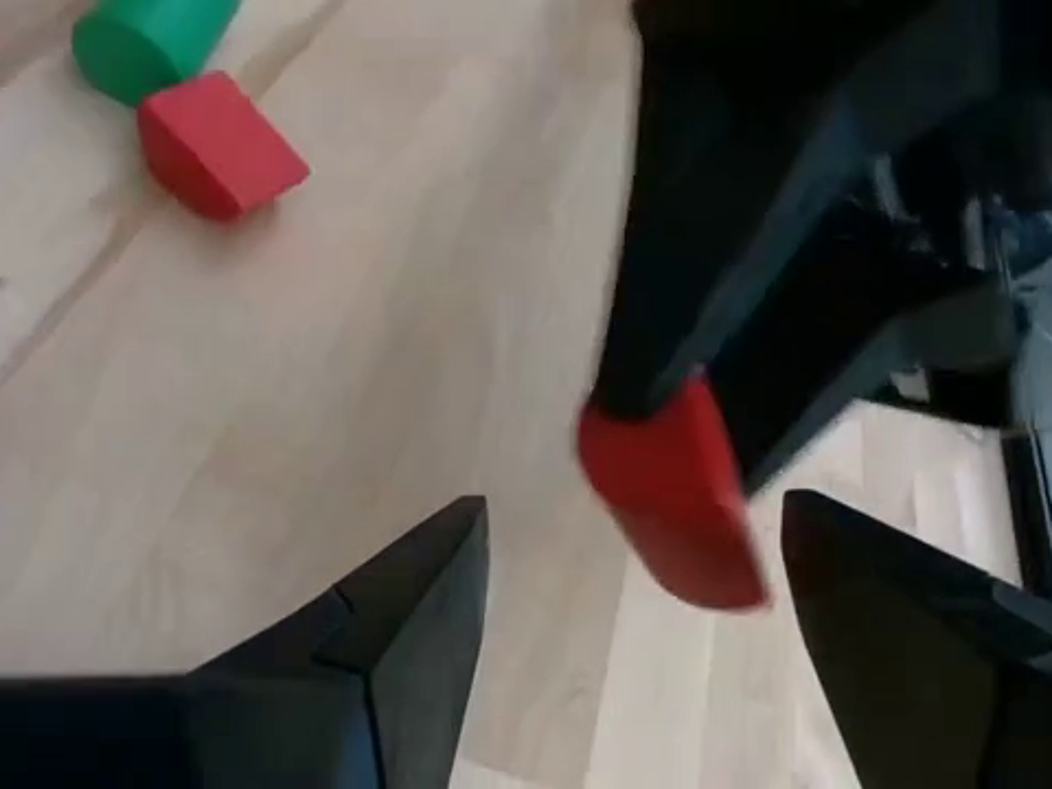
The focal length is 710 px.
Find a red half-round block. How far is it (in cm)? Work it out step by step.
Pixel: (220, 156)
Endpoints: (166, 190), (257, 110)
Size in pixels = √((257 − 166)² + (190 − 110)²) = 121 px
Physical size ≈ 3.5 cm
Distance from the camera = focal length × physical size / size in pixels = 710 × 3.5 / 121 = 20.5 cm
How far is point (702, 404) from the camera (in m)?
0.109
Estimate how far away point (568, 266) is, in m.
0.301
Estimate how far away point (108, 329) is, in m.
0.183
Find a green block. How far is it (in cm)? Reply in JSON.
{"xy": [143, 40], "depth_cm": 19.1}
